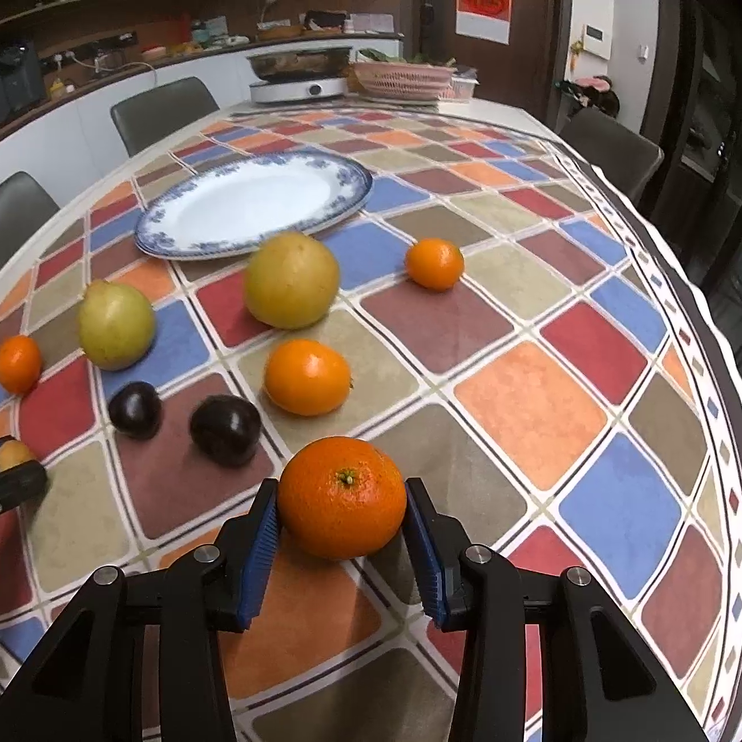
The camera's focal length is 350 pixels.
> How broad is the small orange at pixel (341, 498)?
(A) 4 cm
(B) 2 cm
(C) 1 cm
(A) 4 cm
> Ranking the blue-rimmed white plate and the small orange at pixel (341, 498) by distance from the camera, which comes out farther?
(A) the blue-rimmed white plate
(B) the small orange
(A) the blue-rimmed white plate
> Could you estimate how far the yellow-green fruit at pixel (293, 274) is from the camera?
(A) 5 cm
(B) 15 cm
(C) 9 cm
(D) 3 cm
(B) 15 cm
